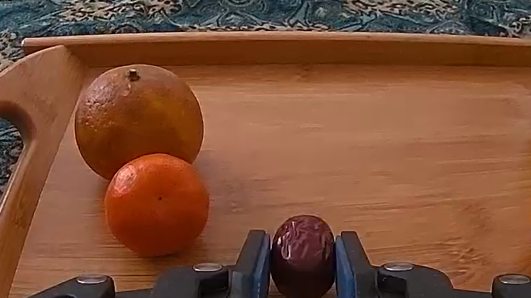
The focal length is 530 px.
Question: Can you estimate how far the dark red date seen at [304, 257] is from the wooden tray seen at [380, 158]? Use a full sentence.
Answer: The vector from the wooden tray seen at [380, 158] to the dark red date seen at [304, 257] has a length of 10.2 centimetres.

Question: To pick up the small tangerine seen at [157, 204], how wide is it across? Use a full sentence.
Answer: A gripper closing on the small tangerine seen at [157, 204] needs an opening of about 3.7 centimetres.

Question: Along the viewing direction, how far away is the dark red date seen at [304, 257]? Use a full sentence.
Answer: The distance between the lens and the dark red date seen at [304, 257] is 14.5 centimetres.

